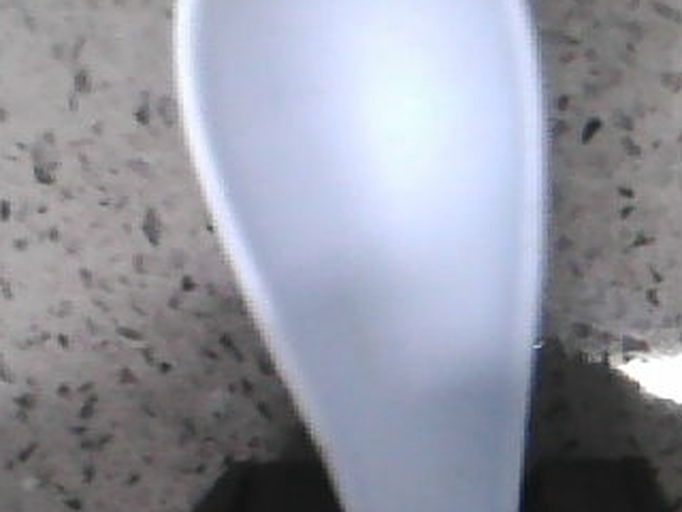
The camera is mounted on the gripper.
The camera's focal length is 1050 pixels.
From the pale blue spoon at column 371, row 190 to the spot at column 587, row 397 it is 3.8 cm.
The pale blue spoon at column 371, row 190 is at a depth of 11.7 cm.
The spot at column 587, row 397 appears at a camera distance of 12.7 cm.
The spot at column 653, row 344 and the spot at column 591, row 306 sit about 0.9 cm from each other.
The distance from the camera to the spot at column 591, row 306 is 12.4 cm.
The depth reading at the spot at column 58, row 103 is 12.4 cm.
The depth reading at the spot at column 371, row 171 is 11.6 cm.
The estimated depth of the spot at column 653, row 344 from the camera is 12.3 cm.
